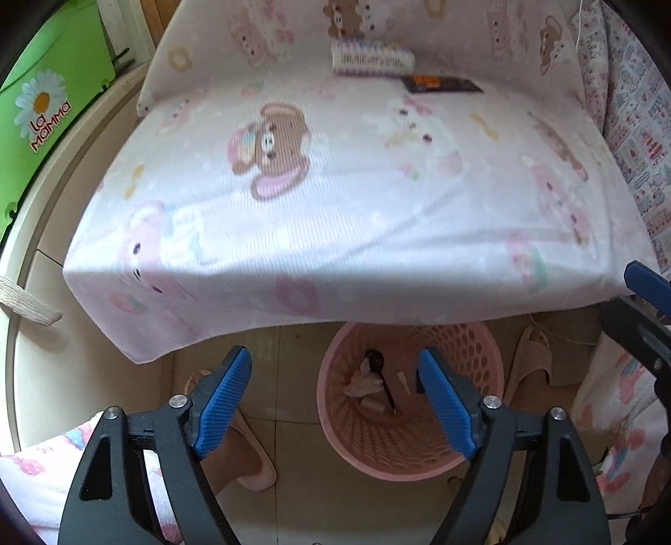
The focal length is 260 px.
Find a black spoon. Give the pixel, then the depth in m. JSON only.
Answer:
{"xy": [382, 377], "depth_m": 0.472}

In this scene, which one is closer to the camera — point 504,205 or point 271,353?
point 504,205

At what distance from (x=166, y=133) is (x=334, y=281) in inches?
7.52

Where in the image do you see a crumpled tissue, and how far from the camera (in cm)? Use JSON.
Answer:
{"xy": [361, 384], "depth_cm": 46.3}

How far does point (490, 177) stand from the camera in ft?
0.413

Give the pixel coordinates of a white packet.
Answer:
[371,59]

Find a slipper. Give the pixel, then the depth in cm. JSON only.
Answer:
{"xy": [533, 361], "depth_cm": 42.1}

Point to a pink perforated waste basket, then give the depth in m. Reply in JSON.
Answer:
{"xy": [433, 444], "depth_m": 0.300}

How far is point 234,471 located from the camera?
327 millimetres

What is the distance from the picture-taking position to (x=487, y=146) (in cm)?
13.8

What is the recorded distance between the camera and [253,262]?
10.6 centimetres

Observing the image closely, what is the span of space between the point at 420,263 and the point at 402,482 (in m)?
0.526

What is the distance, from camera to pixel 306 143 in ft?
0.445

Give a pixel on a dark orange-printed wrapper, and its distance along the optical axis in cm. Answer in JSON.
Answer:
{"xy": [440, 84], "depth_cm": 16.5}

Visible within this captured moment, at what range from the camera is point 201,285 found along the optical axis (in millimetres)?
109

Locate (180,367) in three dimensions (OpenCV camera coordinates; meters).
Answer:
(-0.344, 0.197, 0.481)

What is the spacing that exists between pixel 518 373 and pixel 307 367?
0.465 m

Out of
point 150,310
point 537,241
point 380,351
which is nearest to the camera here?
point 537,241

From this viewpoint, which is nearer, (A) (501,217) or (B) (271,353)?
(A) (501,217)

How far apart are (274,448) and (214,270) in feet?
1.558

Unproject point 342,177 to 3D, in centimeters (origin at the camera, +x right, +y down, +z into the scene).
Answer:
(0.5, -5.2, 12.4)

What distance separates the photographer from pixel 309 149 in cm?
13.3

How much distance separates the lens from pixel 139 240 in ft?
0.370
